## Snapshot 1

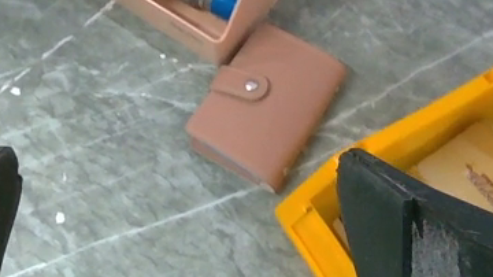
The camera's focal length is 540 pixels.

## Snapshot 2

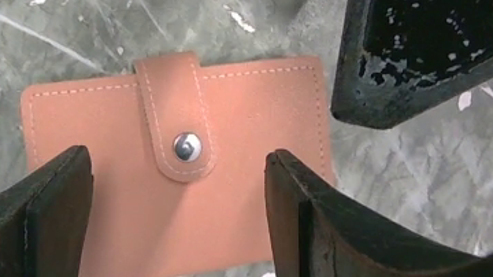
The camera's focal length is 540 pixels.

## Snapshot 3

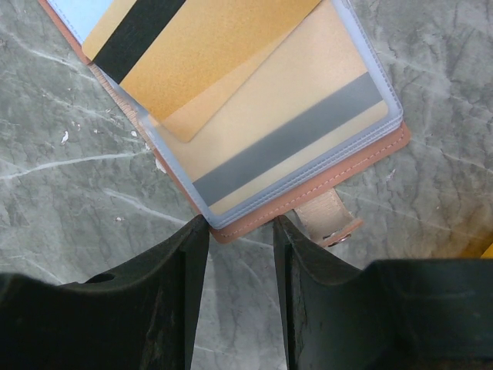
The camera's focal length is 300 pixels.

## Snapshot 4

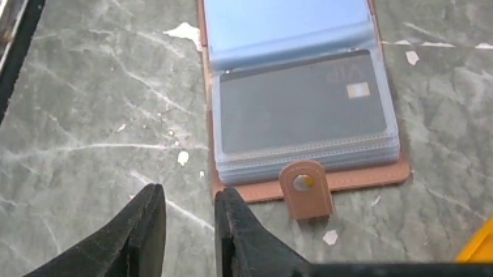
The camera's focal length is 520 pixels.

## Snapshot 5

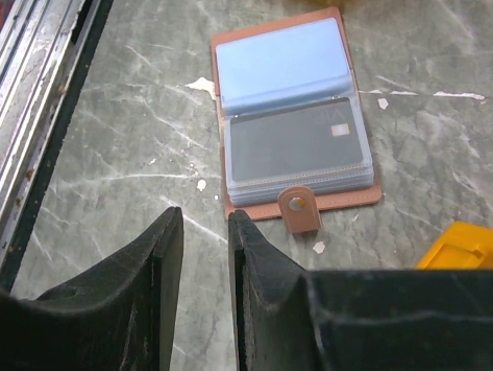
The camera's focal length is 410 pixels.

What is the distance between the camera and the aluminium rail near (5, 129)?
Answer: 14.7 inches
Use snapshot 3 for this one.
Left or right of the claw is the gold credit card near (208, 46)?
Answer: left
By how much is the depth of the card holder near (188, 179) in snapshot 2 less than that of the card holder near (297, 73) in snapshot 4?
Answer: 4.2 inches
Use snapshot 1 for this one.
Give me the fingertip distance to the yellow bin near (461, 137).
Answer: 11.0 inches
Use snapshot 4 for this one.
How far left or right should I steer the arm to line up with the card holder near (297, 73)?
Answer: 2.1 inches to the right
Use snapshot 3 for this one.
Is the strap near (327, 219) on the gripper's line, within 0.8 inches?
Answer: no
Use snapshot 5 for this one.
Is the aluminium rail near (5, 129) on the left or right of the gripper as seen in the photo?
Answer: left
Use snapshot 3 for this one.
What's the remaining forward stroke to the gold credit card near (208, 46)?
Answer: 1.3 inches
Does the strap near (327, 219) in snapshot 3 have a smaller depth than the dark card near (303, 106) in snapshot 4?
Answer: yes
